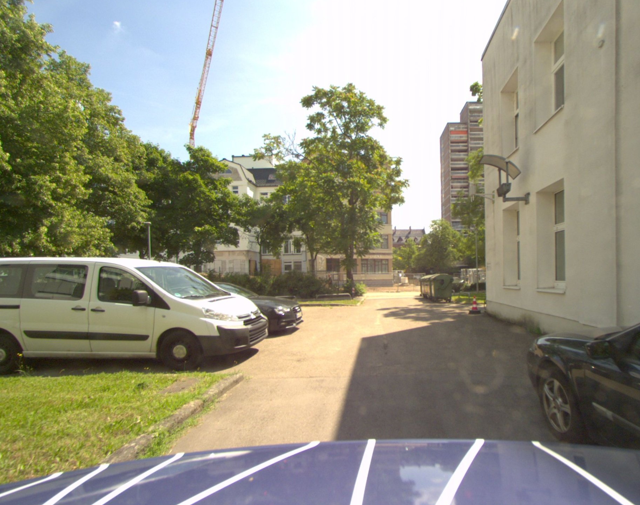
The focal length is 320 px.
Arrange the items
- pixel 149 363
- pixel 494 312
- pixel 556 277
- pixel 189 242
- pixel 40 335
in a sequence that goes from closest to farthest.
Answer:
pixel 149 363, pixel 40 335, pixel 556 277, pixel 494 312, pixel 189 242

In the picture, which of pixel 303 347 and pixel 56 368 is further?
pixel 303 347

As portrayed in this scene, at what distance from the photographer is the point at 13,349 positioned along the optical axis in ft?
19.4

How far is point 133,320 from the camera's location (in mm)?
5534

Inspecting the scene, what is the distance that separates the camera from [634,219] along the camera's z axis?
3.88 metres

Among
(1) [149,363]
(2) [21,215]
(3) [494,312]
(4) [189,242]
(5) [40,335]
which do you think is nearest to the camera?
(1) [149,363]

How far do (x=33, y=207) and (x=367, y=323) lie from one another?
1104 cm

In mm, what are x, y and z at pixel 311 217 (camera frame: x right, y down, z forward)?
(-312, -2126, 21079)

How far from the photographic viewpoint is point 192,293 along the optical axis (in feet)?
20.1

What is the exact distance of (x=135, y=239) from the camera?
22815 millimetres

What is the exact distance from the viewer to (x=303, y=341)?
26.1ft

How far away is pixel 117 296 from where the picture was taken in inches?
248

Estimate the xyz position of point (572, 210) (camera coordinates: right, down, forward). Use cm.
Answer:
(474, -80, 537)

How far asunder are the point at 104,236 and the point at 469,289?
23871 mm

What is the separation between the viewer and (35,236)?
12.2 m

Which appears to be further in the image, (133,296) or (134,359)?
(133,296)

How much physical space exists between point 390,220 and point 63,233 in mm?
46315

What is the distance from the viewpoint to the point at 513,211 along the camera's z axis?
8315 millimetres

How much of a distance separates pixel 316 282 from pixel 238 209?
6662 mm

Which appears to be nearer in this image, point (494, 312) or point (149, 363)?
point (149, 363)

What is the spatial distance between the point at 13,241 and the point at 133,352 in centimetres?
919

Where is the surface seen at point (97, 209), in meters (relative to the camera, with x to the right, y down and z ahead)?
(-12.09, -2.24, 20.61)

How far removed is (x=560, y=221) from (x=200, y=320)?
25.1 ft
